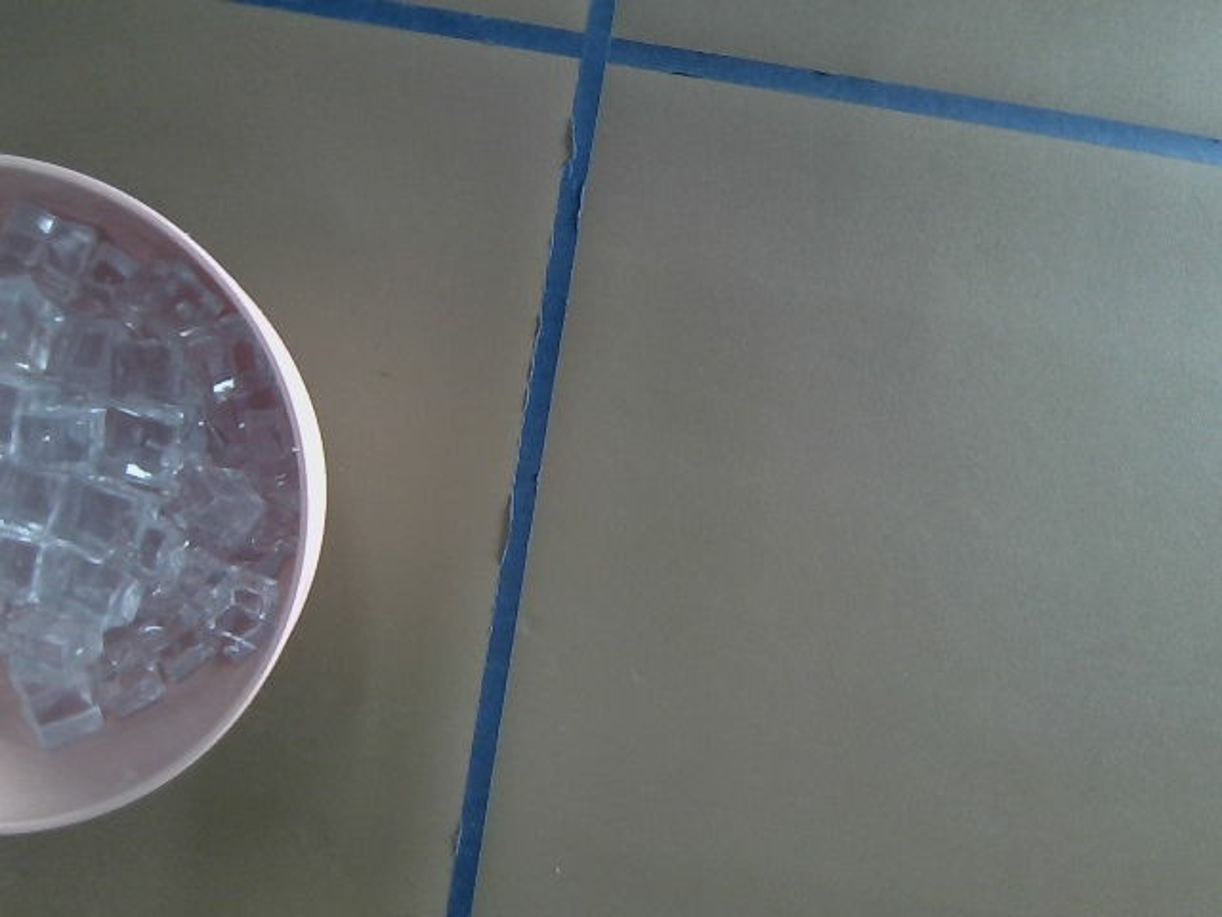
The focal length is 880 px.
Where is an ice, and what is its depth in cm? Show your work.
Position in the image: (31, 319)
Edge pixels: (31, 279), (31, 369)
Apparent span = 369 - 279 = 90 px
Real span ~ 2.9 cm
Distance from the camera = focal length * real span / apparent span = 880 * 2.9 / 90 = 28.4 cm
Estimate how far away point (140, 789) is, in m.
0.26
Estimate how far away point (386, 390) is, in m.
0.35
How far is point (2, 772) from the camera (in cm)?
29.2
